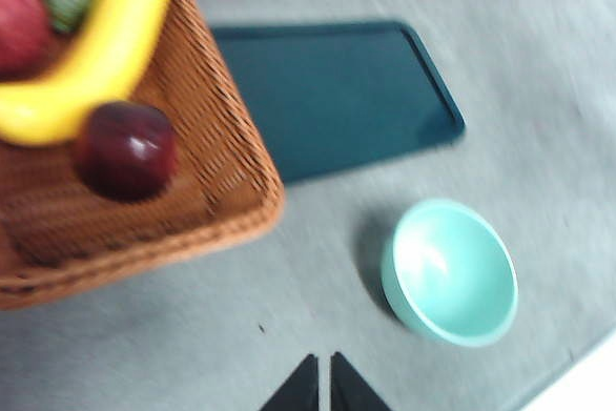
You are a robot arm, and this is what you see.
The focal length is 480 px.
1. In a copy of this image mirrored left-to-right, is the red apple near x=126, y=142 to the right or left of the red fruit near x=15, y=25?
left
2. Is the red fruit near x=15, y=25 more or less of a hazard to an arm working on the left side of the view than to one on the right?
more
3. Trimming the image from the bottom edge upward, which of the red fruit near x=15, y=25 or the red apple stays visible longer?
the red fruit
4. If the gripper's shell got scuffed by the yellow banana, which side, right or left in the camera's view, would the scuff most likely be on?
left
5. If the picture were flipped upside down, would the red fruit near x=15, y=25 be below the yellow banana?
yes
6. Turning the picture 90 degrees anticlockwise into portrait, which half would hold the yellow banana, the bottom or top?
bottom
